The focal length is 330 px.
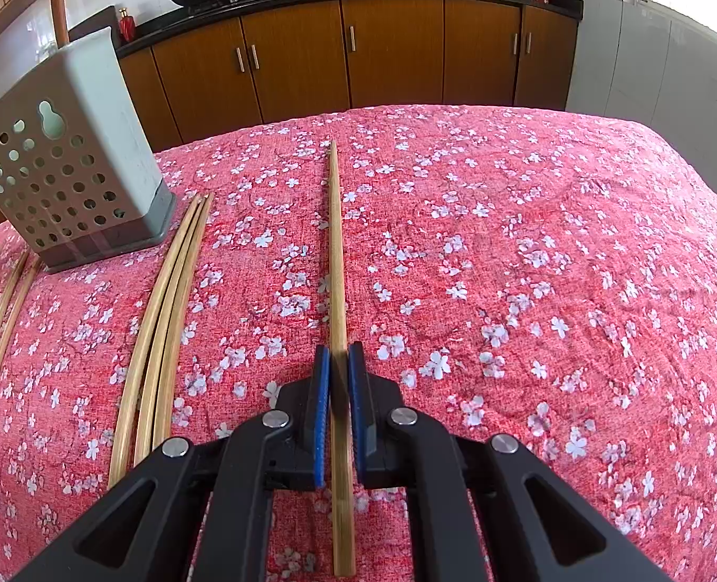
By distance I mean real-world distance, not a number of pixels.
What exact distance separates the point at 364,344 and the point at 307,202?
0.338 ft

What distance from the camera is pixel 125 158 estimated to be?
141 millimetres

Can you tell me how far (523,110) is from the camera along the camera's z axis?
0.957 ft

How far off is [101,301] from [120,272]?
24mm

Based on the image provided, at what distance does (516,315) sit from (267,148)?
0.22m

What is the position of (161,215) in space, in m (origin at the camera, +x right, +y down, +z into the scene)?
(-0.132, -0.049, 0.186)

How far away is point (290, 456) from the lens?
0.07m

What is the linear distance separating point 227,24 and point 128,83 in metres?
0.48

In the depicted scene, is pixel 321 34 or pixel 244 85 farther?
pixel 244 85

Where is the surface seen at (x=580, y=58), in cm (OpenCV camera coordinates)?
(110.9, -109.4, 99.1)

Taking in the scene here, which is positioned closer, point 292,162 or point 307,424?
point 307,424

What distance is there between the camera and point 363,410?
8.2cm

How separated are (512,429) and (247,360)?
0.360 ft

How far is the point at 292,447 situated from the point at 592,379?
0.408 ft

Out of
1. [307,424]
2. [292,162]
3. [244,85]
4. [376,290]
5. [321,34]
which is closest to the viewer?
[307,424]

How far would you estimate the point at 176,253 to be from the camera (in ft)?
0.56

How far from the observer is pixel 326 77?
3.527 feet

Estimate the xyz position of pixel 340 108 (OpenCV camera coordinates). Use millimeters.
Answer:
(-69, -754, 1198)

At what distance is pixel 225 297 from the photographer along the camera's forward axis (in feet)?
0.50

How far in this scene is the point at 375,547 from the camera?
0.276 feet

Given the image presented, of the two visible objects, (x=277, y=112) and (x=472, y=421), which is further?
(x=277, y=112)

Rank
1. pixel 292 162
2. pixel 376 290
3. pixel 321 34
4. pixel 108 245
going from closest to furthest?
pixel 376 290 → pixel 108 245 → pixel 292 162 → pixel 321 34

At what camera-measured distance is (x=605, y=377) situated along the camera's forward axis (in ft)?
0.37
